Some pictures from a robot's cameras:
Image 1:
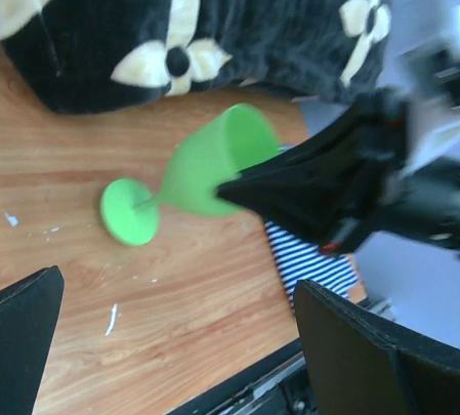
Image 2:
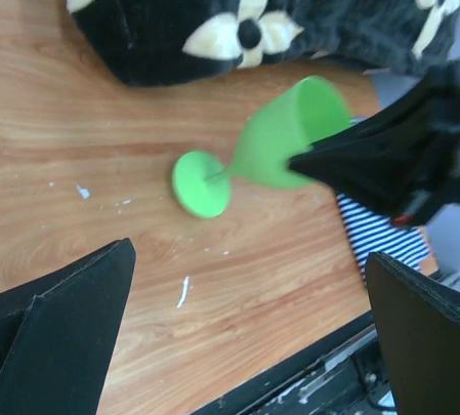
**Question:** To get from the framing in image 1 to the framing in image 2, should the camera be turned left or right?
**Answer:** left

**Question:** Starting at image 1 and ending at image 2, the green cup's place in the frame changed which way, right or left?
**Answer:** right

